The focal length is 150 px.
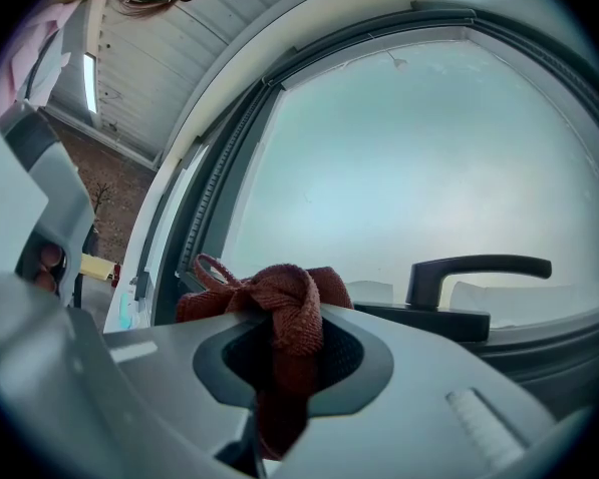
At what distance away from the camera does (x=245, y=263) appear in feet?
0.940

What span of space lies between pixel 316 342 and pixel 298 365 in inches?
0.65

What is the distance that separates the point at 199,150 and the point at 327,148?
221.7 centimetres

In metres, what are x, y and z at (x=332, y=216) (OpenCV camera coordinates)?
(0.046, -0.031, 0.205)

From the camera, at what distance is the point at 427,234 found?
0.431 feet

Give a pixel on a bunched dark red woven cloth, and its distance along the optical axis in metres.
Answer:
(277, 298), 0.080 metres

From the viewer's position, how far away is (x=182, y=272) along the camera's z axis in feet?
0.896

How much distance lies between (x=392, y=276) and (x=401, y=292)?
0.73 inches

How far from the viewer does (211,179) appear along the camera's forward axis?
32.7 centimetres

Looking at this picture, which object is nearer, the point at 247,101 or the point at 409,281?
the point at 409,281

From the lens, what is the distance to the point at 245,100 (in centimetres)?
40.6

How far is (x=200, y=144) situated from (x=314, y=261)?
240.5 centimetres

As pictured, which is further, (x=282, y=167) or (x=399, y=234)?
(x=282, y=167)

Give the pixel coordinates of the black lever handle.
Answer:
(477,267)

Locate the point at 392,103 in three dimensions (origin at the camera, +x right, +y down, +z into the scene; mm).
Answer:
(175, -248, 192)

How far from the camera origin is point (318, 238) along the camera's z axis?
208 mm

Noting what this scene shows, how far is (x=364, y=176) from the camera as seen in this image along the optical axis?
0.193m

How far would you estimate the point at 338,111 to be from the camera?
0.265m
